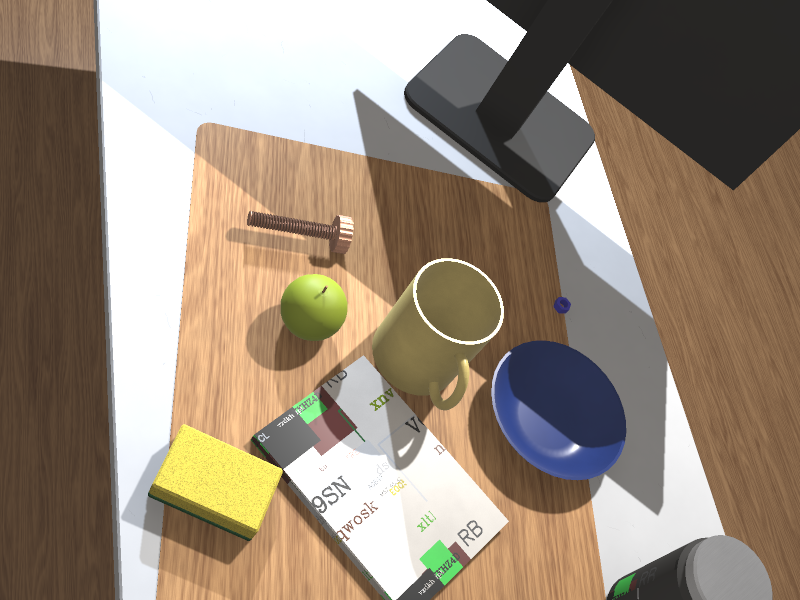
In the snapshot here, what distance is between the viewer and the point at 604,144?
2307 millimetres

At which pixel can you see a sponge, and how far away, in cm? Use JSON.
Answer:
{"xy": [216, 483], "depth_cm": 82.0}

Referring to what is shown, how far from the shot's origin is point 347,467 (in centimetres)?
88.9

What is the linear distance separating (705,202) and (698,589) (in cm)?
166.9

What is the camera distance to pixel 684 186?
7.669 feet

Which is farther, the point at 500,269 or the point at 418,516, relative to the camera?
the point at 500,269

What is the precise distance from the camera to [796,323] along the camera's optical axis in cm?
223.9

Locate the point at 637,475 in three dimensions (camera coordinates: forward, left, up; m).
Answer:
(1.018, -0.244, -0.180)

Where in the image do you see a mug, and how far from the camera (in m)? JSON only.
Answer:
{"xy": [454, 314], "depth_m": 0.987}

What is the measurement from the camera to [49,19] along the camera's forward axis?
1892mm

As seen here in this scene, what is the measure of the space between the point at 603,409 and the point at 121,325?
487mm

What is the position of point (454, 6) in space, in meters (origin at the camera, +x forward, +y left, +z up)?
(1.292, -0.071, 0.383)

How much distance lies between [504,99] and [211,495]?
23.32 inches

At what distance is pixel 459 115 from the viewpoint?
1.175 metres

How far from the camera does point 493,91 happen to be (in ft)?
3.797

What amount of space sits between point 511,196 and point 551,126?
0.133m

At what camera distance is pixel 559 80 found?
4.248 feet

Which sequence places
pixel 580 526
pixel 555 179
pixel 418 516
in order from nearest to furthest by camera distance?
pixel 418 516 → pixel 580 526 → pixel 555 179

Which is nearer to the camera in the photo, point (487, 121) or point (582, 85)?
point (487, 121)
